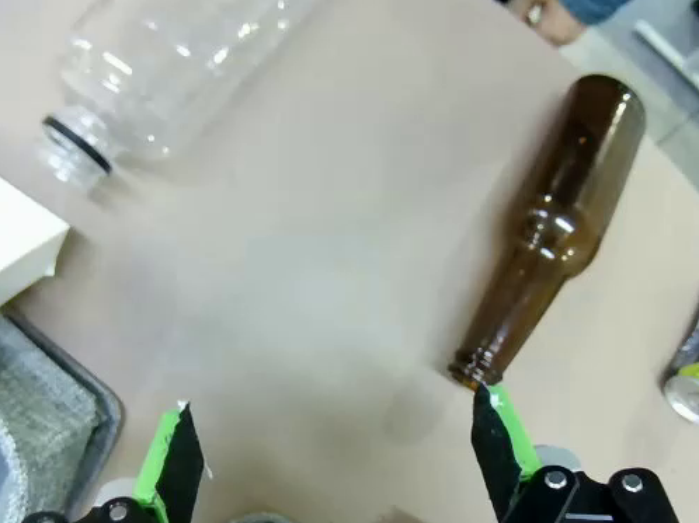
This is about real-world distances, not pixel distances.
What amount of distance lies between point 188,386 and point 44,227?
0.338 ft

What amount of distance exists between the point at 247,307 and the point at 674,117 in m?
1.73

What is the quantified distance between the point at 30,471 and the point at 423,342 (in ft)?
0.63

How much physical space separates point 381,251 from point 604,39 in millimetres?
1598

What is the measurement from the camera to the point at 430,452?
0.830 ft

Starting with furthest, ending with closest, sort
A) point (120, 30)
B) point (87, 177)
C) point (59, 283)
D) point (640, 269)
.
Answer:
point (640, 269) > point (120, 30) > point (59, 283) > point (87, 177)

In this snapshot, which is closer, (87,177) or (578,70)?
(87,177)

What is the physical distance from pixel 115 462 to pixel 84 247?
11.1 centimetres

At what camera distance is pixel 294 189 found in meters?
0.26

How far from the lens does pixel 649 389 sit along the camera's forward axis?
286 millimetres

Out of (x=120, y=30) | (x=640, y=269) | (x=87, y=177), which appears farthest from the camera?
(x=640, y=269)

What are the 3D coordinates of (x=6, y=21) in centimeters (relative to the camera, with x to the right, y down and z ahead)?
(-21.0, -15.6, 24.3)

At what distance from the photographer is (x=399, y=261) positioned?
0.868 ft

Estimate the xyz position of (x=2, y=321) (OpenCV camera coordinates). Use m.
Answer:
(-0.156, 0.025, 0.191)

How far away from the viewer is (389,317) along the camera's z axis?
10.21 inches

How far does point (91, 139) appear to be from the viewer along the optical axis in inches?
7.91

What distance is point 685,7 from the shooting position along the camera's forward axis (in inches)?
51.29

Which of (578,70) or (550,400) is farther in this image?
(578,70)

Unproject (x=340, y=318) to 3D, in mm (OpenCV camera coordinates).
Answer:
(-4, 29, 255)

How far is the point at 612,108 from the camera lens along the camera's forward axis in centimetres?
25.2

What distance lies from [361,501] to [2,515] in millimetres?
174

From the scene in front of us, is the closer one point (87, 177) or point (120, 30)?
point (87, 177)

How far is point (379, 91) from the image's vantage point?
0.909 ft
